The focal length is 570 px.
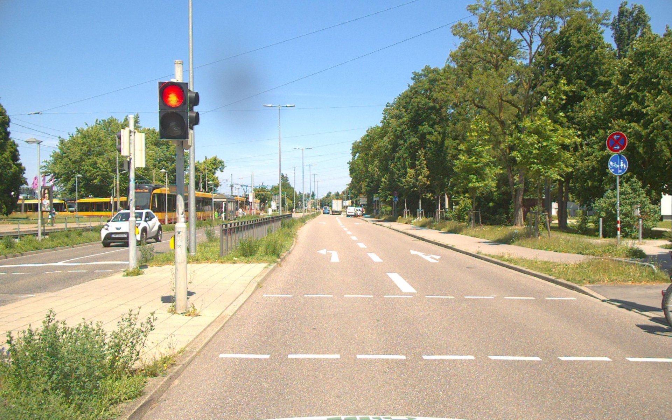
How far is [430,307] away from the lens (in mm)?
8819

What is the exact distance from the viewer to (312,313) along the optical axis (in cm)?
813

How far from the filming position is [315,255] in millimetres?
18022

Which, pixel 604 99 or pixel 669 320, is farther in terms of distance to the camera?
pixel 604 99

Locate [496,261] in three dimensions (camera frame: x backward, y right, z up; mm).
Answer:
(-15955, 4381, -1478)

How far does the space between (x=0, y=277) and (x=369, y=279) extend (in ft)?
29.1

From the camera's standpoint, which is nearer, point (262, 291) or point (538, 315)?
point (538, 315)

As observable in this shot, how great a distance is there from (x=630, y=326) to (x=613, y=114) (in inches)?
1135

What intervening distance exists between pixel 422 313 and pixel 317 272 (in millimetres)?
5507

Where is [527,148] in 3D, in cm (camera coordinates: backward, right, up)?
(-2220, 731, 217)

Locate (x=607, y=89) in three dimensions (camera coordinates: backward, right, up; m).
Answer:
(-37.02, 17.41, 7.34)

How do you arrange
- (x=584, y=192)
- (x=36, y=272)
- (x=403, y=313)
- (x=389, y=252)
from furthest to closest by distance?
(x=584, y=192) > (x=389, y=252) > (x=36, y=272) > (x=403, y=313)

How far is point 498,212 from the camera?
44.1 meters

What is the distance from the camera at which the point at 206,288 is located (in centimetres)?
1004

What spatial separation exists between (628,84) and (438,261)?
19.8 m

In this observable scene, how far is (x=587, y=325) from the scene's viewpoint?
7445mm

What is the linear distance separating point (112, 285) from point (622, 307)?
899 centimetres

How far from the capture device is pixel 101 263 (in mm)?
16487

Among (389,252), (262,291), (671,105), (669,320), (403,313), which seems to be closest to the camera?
(669,320)

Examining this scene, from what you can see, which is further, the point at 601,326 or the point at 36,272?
the point at 36,272

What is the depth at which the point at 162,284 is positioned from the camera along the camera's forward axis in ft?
34.6

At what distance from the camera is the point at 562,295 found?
10105mm

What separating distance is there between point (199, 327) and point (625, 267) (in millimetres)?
8964
